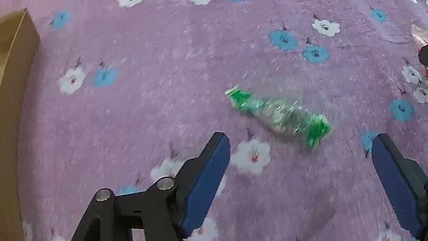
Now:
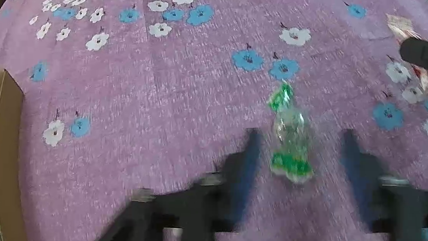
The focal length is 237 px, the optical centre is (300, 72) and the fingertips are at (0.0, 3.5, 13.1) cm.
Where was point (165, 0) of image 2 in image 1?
out of view
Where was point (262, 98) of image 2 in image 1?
[295, 76]
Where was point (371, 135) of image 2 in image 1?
[387, 123]
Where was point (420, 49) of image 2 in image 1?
out of view
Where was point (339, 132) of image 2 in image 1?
[361, 115]
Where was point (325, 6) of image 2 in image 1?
[354, 6]
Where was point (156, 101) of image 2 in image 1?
[192, 63]
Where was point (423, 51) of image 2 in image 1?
out of view
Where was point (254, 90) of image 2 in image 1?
[288, 67]
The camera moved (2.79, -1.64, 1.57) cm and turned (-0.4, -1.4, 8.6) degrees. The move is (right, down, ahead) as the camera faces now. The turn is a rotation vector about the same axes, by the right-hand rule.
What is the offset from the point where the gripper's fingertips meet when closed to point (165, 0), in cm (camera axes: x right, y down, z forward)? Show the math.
Same point in image 1: out of view, so can't triangulate
Depth: about 20.2 cm
Right of the camera: about -13.6 cm
Down from the camera: about -7.2 cm
Offset = (right, down, depth) - fingertips = (-13.6, -7.2, 20.2) - (0.0, 3.5, 13.1) = (-13.6, -10.7, 7.1) cm
Between the fingers? no
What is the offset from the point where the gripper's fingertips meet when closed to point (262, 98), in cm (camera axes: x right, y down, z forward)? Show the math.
Same point in image 1: (295, 76)
Lens distortion: small
With the camera's turn undone = (295, 76) rotated by (0.4, 1.4, -8.6) degrees = (301, 75)
Shift in x = 301 - 262 = 39 px
Pixels from centre = 301 - 300 = 1 px
Depth = (focal length * move right - pixels from centre * move ahead) / shift = (237 * 2.79 - 1 * 1.57) / 39 = (661.23 - 1.57) / 39 = 659.66 / 39 = 16.9 cm
Right of the camera = (x - centre x) * depth / focal length = (262 - 300) * 16.9 / 237 = -2.7 cm
Down from the camera = (y - centre y) * depth / focal length = (98 - 72) * 16.9 / 237 = 1.9 cm
Offset = (right, down, depth) - fingertips = (-2.7, 1.9, 16.9) - (0.0, 3.5, 13.1) = (-2.7, -1.6, 3.8) cm
Between the fingers? no
